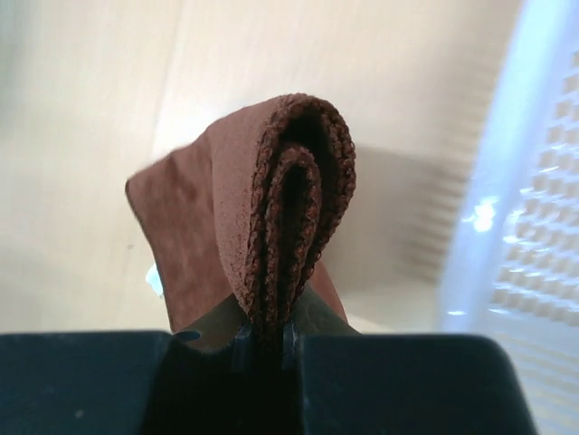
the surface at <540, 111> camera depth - 22.2 centimeters
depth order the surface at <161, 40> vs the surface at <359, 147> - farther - The surface at <161, 40>
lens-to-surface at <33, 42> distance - 34.9 centimeters
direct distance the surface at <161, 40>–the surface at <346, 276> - 25.1 centimeters
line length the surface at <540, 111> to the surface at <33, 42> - 44.3 centimeters
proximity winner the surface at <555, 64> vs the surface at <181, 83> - The surface at <555, 64>
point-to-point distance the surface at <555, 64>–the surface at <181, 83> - 27.0 centimeters
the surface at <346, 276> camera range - 27.4 centimeters
